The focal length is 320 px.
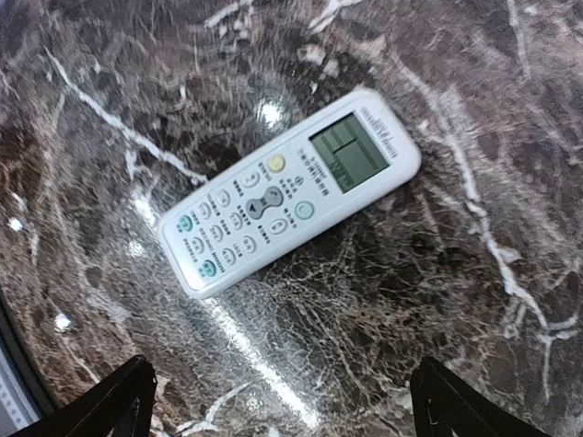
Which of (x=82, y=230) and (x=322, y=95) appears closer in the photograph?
(x=322, y=95)

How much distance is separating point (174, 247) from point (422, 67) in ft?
0.54

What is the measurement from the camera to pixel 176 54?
0.18 meters

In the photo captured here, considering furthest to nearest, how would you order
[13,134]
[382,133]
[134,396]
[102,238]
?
[13,134], [102,238], [382,133], [134,396]

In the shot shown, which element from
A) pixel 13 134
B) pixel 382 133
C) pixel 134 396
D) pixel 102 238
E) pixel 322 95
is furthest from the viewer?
pixel 13 134

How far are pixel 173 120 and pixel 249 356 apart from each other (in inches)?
5.77

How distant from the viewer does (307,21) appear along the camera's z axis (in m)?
0.17

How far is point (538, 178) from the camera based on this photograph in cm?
13.9

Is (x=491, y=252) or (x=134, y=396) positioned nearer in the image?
(x=134, y=396)

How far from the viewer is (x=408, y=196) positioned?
15.2 cm

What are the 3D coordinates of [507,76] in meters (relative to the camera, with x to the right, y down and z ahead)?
(0.127, -0.083, 0.143)

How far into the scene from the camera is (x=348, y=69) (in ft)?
0.53

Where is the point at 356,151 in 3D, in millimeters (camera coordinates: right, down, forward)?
(29, -30, 137)

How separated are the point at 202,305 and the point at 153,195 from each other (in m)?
0.07

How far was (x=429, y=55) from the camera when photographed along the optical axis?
0.15 metres

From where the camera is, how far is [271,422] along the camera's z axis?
15.8cm

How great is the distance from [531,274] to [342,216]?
0.11 m

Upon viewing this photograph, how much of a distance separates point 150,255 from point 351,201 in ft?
0.40

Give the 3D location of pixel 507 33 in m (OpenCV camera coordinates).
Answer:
(0.137, -0.116, 0.143)

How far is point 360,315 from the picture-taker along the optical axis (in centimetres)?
15.4

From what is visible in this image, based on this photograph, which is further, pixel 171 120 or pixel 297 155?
pixel 171 120

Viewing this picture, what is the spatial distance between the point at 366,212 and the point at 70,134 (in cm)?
22.0

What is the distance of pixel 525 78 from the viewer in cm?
14.1
